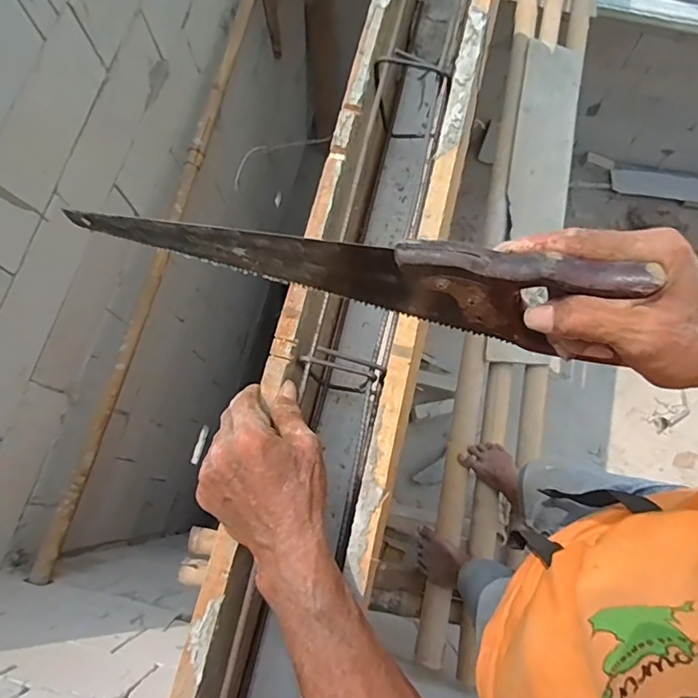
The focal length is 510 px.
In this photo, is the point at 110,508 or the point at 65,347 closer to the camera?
the point at 65,347

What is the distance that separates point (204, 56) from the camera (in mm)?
1947

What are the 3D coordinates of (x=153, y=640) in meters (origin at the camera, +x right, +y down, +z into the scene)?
(-0.430, 0.643, 1.131)

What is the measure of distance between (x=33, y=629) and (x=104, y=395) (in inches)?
26.88

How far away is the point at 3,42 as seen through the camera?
3.475 ft

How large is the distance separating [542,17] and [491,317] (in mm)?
2022

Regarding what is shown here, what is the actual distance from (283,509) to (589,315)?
0.710 ft

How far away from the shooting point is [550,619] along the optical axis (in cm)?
37.4

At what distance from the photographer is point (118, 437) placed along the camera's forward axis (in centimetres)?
219.8

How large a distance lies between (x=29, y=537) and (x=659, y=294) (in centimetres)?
178.5

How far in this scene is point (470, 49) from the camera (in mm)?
489

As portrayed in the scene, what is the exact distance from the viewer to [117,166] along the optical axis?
1596 mm

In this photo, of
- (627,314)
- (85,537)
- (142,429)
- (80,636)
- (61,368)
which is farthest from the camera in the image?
(142,429)

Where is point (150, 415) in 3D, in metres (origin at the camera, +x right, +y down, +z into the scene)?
(-0.911, 0.305, 2.357)

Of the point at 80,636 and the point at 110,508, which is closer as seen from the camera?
the point at 80,636

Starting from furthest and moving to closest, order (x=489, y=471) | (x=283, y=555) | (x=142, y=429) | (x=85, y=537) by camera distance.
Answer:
(x=142, y=429) > (x=85, y=537) > (x=489, y=471) > (x=283, y=555)

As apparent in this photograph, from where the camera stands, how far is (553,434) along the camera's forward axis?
3.894 feet

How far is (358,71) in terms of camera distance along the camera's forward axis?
47.8cm

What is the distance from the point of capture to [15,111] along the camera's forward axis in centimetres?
112.1

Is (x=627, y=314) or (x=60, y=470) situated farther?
(x=60, y=470)

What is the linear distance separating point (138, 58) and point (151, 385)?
1.355 meters

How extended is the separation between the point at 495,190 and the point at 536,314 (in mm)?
1412

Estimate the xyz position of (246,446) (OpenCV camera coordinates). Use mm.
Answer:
(-65, 62, 329)
